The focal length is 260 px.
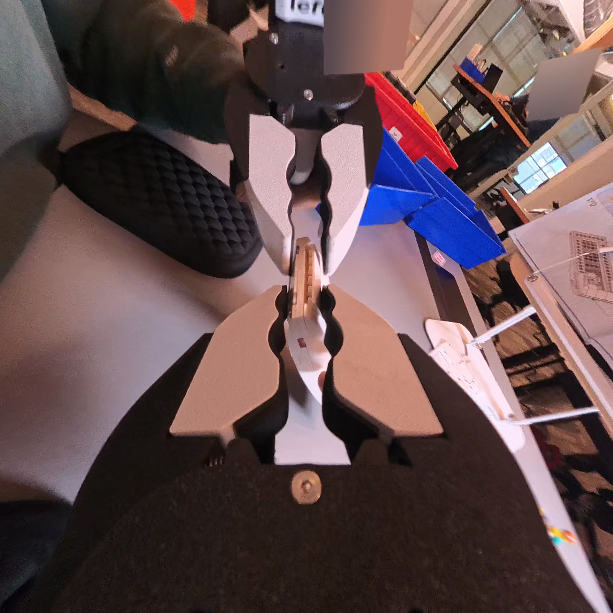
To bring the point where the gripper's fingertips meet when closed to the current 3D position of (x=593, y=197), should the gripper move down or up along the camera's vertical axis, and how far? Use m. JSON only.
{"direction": "up", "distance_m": 0.141}

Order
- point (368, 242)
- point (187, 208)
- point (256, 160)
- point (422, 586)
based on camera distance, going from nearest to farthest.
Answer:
1. point (422, 586)
2. point (256, 160)
3. point (187, 208)
4. point (368, 242)

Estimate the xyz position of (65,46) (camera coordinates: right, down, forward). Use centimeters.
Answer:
(-21.5, -23.2, 22.9)

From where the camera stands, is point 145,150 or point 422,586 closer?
point 422,586

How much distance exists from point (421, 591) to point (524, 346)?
12.908 feet

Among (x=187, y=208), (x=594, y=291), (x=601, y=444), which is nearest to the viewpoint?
(x=187, y=208)

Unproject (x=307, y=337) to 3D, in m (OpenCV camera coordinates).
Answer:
(0.001, 0.015, 0.125)

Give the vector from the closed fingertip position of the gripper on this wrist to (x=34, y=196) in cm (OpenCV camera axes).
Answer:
(-20.6, -7.5, 5.1)

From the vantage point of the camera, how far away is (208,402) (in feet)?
0.23

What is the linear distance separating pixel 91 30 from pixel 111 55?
0.78 inches

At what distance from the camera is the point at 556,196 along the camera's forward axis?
3938mm

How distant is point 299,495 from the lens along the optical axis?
0.170 feet

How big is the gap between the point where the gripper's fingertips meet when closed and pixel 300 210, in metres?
0.31

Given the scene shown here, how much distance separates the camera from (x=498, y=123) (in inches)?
104.08

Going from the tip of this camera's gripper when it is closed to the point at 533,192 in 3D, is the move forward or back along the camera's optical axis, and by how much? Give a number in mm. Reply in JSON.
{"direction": "forward", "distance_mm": 3887}

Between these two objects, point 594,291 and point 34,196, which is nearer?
point 34,196

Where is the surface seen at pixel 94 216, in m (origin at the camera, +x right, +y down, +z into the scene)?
(-0.184, -0.078, 0.223)

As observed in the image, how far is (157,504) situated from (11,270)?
22.1 centimetres

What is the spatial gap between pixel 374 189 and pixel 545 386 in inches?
75.48

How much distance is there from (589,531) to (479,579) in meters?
2.69

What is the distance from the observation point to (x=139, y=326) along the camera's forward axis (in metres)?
0.20

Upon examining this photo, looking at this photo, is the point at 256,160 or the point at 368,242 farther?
the point at 368,242

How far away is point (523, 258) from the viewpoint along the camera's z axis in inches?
15.56

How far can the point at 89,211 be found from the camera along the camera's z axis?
0.730 feet

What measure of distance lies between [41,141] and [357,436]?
0.30 meters

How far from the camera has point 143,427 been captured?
64 millimetres

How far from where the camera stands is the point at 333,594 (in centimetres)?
3.8
